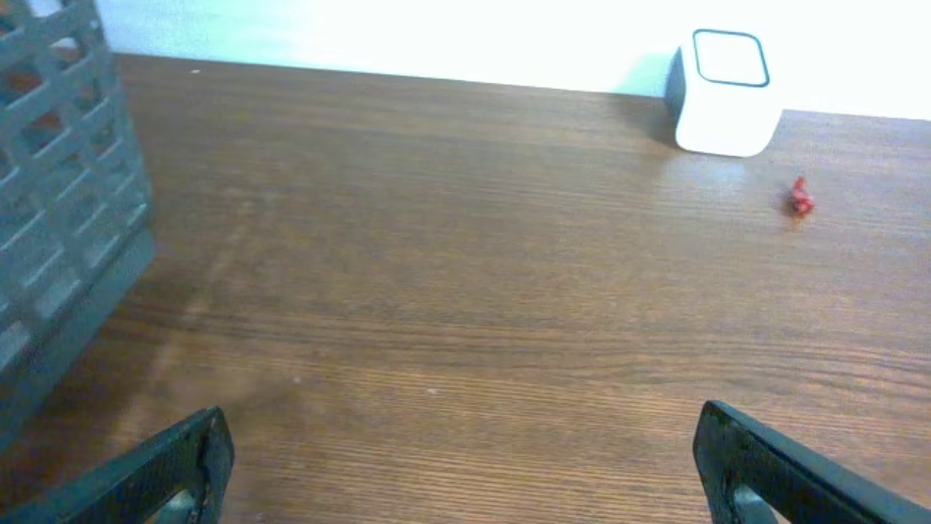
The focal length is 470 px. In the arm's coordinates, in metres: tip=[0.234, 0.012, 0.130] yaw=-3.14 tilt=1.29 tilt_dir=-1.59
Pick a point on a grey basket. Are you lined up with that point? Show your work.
Grey basket: pixel (76, 194)
Spot straight below the gripper: below the picture
Offset right in the picture: about -0.198 m
Offset up in the picture: about 0.153 m
Picture right, in the arm's axes = (cos(yaw), sin(yaw)) = (cos(-3.14), sin(-3.14)) = (-1.000, -0.002)
Picture up, in the arm's axes = (-sin(yaw), cos(yaw)) = (0.002, -1.000)
Move = offset right * picture right + offset up * picture up = -0.198 * (-1.000, -0.002) + 0.153 * (0.002, -1.000) = (0.198, -0.153) m
Goal = tip + move = (0.234, 0.012) + (0.198, -0.153) = (0.432, -0.141) m
Distance to move = sqrt(0.198^2 + (-0.153)^2) = 0.250 m
Lined up (within 0.02 m)? 0.250 >= 0.02, so no
